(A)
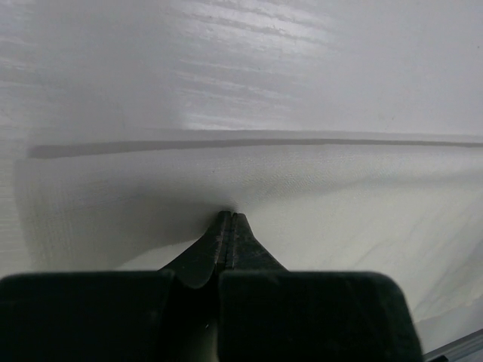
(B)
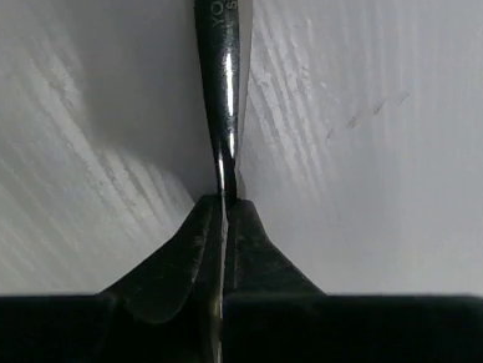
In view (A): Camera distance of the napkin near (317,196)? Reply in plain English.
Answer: About 17 centimetres from the camera.
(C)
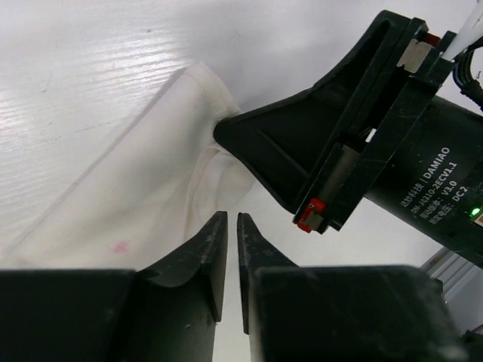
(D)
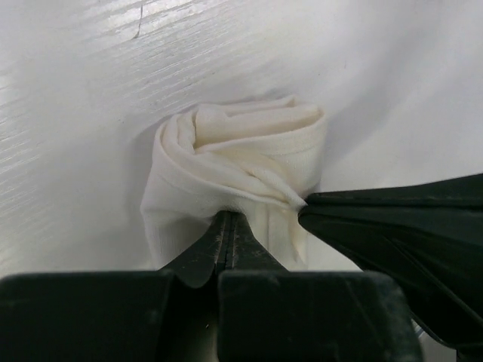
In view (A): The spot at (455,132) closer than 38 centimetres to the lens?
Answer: Yep.
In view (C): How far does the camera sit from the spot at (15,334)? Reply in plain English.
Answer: The spot at (15,334) sits about 3 centimetres away.
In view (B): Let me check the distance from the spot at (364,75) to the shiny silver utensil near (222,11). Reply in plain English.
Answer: Around 4 centimetres, point to point.
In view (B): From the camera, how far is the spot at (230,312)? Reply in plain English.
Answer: Roughly 3 centimetres from the viewpoint.
